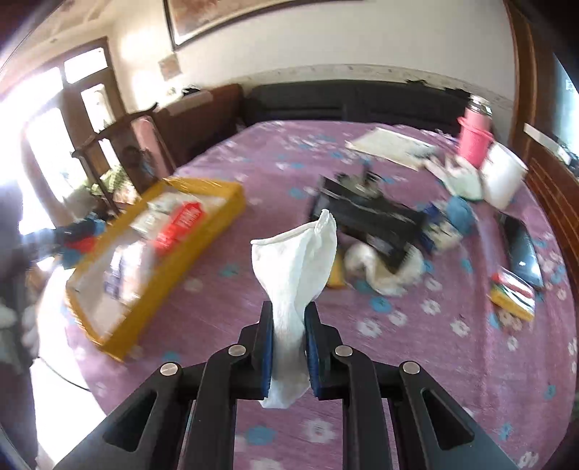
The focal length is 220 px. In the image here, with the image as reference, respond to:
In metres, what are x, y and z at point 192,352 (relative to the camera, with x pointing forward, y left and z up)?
(0.199, 0.097, -0.107)

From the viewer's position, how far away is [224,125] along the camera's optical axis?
151.6 centimetres

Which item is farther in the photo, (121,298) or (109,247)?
(109,247)

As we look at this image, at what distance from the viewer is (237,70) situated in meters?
1.488

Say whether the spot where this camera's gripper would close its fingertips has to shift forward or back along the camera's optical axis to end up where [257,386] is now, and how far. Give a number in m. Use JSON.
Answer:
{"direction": "back", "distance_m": 0.066}

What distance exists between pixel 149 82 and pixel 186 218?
9.727 feet

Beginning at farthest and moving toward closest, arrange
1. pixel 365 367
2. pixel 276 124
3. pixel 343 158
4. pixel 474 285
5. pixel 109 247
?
1. pixel 276 124
2. pixel 343 158
3. pixel 109 247
4. pixel 474 285
5. pixel 365 367

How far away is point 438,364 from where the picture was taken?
15.1 centimetres

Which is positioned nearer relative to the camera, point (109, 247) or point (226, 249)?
point (226, 249)

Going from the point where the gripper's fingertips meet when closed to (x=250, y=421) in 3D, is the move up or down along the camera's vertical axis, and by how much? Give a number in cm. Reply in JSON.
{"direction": "down", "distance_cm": 11.1}

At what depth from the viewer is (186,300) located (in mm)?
246

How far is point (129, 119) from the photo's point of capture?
25.56 inches

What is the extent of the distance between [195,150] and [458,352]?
168.2 centimetres

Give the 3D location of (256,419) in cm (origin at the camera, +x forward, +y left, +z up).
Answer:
(14.8, 2.6, -14.5)

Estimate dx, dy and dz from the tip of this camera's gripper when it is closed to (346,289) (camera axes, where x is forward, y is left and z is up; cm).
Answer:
(10.0, -6.4, -0.6)

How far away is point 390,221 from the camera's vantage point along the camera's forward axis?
202 mm

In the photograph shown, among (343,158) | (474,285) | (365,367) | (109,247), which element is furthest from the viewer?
(343,158)

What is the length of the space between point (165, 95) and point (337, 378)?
2995 mm

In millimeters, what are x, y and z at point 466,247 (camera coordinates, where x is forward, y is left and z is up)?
(232, -249, 2)

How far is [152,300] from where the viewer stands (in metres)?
0.228

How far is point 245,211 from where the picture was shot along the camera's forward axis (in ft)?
1.155

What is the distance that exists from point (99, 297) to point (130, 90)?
3393mm

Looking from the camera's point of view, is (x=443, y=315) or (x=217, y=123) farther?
(x=217, y=123)

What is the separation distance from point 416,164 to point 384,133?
0.189 metres

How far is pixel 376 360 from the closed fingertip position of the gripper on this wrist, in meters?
0.111

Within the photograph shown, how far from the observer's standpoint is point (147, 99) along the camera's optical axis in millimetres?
1974

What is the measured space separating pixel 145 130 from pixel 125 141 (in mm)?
560
